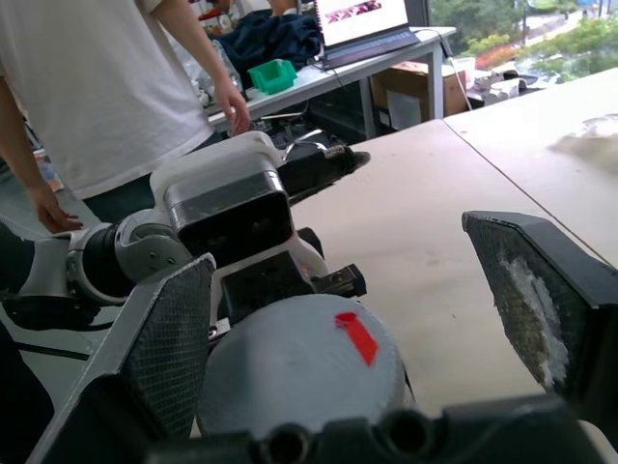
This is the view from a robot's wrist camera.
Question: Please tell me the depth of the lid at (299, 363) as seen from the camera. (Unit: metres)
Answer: 0.096 metres

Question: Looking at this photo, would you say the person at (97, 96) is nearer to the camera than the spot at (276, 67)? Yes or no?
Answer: yes

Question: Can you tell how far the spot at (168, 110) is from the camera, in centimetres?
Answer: 89.6 centimetres

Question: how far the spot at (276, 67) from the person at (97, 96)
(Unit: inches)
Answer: 22.9 inches

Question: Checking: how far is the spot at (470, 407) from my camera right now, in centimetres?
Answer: 4.9 centimetres

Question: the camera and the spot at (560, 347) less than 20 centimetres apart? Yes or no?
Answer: yes

